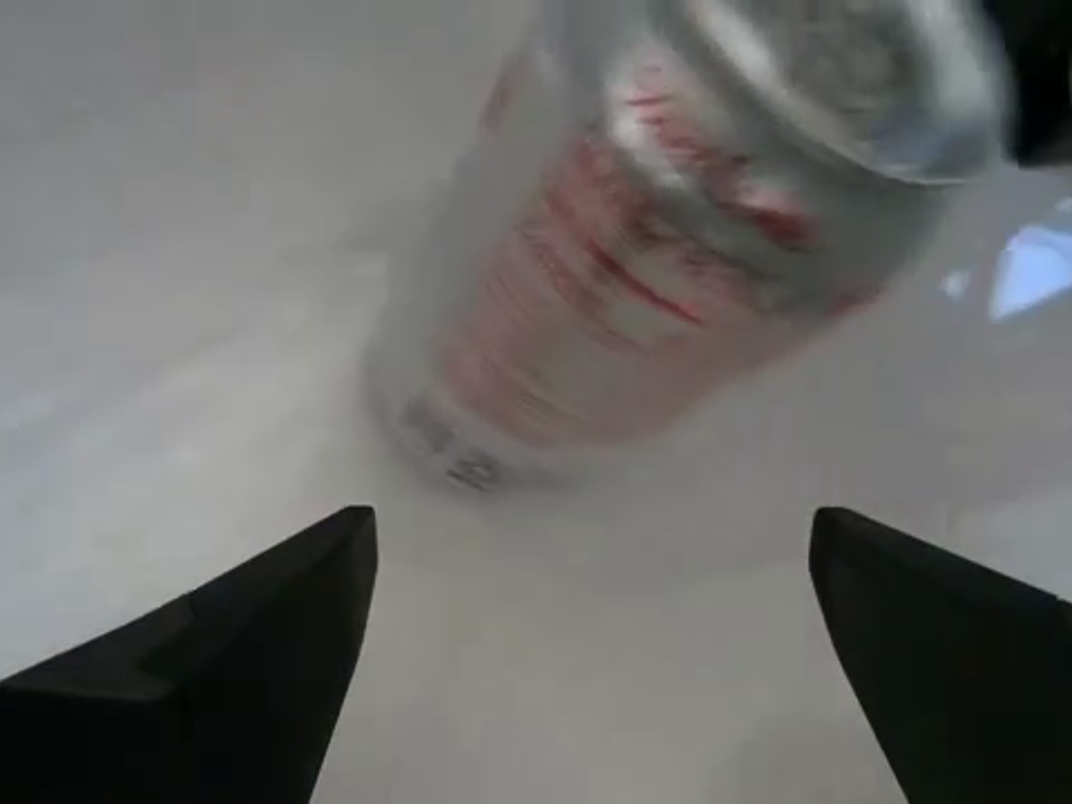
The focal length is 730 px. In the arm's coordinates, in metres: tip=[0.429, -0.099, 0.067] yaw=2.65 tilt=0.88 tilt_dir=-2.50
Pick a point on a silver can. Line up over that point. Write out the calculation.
Silver can: pixel (729, 146)
Where the gripper would land: (430, 603)
Error right in the picture ≈ -0.006 m, after correcting for the viewing angle (in raw pixels, the point is right of the landing spot)
Error up in the picture ≈ 0.037 m
Picture right, in the arm's axes = (cos(yaw), sin(yaw)) = (cos(2.65), sin(2.65)) = (-0.882, 0.472)
Picture up, in the arm's axes = (-sin(yaw), cos(yaw)) = (-0.472, -0.882)
Move = error right · picture right + error up · picture up = -0.006 · (-0.882, 0.472) + 0.037 · (-0.472, -0.882) = (-0.012, -0.035) m
New position = tip + move = (0.429, -0.099) + (-0.012, -0.035) = (0.417, -0.134) m
Length of the move = √((-0.012)² + (-0.035)²) = 0.037 m
Lined up before moving (within 0.02 m)? 0.037 ≥ 0.02, so no
